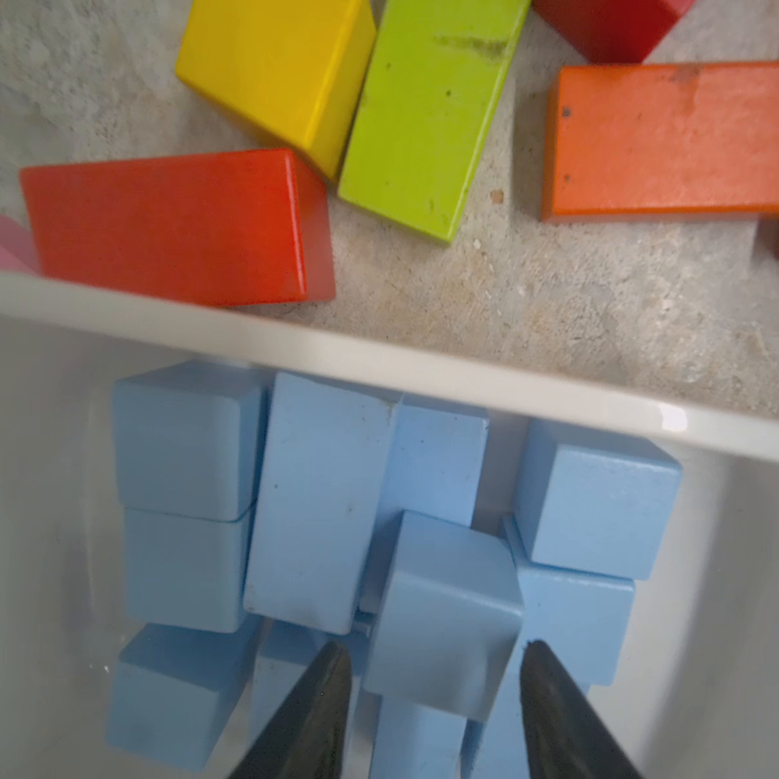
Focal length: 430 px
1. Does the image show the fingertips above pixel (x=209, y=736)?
Yes.
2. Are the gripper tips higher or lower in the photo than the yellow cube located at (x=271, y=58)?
In the photo, the gripper tips appear lower than the yellow cube located at (x=271, y=58).
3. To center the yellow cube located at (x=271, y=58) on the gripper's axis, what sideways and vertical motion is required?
To center the yellow cube located at (x=271, y=58) on the tool axis, the gripper moves 3.5 cm to the left and 10.9 cm up.
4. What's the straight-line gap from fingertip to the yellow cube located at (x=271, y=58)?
Around 12.5 cm to the yellow cube located at (x=271, y=58).
